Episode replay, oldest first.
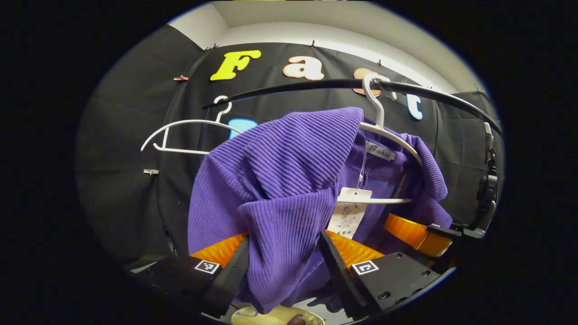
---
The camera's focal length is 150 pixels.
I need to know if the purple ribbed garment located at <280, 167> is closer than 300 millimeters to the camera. Yep.
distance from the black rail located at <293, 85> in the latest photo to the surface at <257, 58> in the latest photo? 796 millimeters.
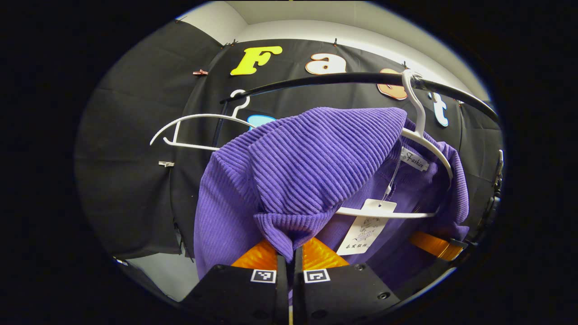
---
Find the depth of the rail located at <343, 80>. 132 millimeters.
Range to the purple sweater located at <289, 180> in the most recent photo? 78 millimeters.
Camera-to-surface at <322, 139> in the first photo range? 107 millimeters.
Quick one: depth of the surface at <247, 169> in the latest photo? 91 millimeters.
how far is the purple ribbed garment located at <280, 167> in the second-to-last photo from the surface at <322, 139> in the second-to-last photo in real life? 40 millimeters.
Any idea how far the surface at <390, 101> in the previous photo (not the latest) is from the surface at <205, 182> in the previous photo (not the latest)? 968 millimeters.
